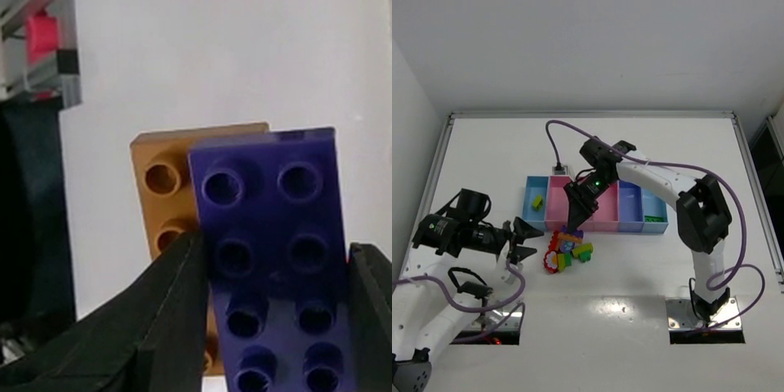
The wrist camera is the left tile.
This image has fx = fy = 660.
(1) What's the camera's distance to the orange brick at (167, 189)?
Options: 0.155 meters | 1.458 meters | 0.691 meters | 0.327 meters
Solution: 0.155 meters
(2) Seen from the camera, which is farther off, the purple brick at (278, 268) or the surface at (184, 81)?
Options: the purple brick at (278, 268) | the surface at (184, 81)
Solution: the surface at (184, 81)
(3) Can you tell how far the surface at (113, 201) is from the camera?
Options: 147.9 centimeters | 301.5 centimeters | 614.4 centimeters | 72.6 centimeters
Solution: 72.6 centimeters
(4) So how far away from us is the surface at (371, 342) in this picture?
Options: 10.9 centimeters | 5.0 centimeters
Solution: 10.9 centimeters
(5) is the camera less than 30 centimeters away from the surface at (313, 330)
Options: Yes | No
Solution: Yes
